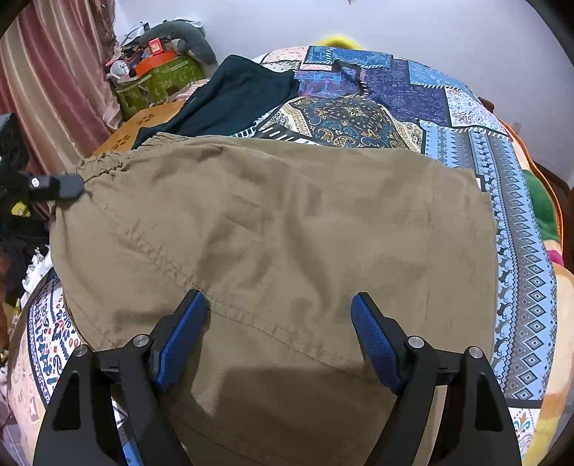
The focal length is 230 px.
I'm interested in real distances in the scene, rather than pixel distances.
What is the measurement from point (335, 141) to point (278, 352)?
23.3cm

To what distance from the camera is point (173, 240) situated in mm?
132

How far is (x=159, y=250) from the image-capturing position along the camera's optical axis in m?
0.13

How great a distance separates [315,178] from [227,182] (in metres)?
0.07

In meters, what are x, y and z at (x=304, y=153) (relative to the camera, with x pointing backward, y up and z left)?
(-0.218, 0.080, -0.018)

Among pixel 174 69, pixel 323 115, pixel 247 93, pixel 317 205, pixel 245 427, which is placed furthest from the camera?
pixel 174 69

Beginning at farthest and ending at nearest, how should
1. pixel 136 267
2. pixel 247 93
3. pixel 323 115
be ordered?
pixel 247 93, pixel 323 115, pixel 136 267

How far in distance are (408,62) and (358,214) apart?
591mm

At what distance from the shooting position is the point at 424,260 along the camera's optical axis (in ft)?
0.47

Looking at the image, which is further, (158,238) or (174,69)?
(174,69)

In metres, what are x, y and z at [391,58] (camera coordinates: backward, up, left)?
(-0.462, 0.501, -0.304)

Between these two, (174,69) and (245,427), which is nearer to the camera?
(245,427)

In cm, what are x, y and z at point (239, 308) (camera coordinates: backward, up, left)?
(-11.6, -4.1, 2.5)

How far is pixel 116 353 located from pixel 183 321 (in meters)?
0.03

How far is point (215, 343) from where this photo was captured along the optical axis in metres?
0.10

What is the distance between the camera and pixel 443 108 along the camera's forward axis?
32.7 centimetres

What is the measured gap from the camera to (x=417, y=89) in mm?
373

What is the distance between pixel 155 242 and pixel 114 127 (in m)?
1.78

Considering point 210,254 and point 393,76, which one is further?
point 393,76

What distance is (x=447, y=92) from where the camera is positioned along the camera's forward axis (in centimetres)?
33.3

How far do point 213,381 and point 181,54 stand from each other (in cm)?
178.1

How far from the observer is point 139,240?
0.423 ft

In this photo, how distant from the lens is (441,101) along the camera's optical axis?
13.15 inches
